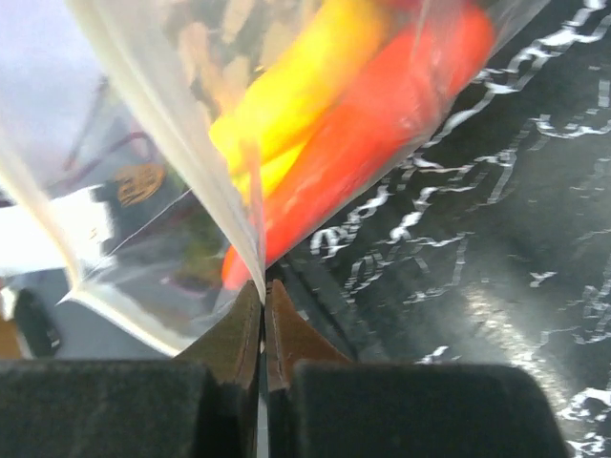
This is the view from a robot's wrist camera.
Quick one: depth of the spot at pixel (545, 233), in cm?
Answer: 30.2 centimeters
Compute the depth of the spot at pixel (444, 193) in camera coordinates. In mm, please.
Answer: 339 millimeters
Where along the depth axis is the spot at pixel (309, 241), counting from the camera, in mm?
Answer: 406 millimeters
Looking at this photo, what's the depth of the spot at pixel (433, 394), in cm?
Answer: 3.3 centimeters
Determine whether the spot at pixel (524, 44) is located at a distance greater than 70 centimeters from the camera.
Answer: no
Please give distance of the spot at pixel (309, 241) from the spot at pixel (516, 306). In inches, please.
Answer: 7.1 inches
